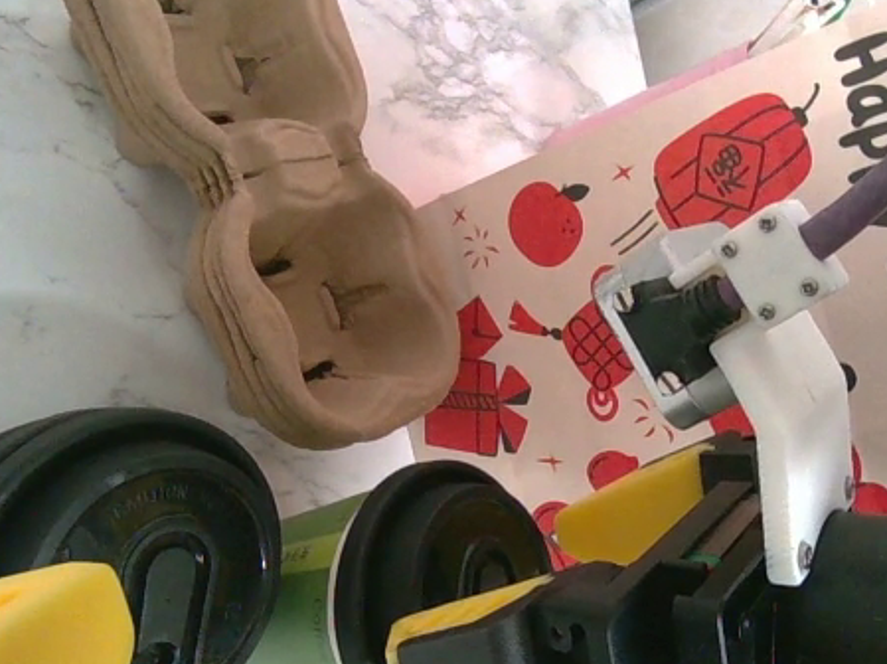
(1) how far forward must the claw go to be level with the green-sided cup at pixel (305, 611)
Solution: Approx. 3.7 in.
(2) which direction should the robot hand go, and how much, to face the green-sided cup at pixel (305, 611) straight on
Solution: Shift it 2.5 in left and 4.0 in down.
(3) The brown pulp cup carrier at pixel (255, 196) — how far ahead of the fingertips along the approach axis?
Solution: The brown pulp cup carrier at pixel (255, 196): 8.1 in.
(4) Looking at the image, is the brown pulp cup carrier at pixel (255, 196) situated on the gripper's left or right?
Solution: The answer is left.
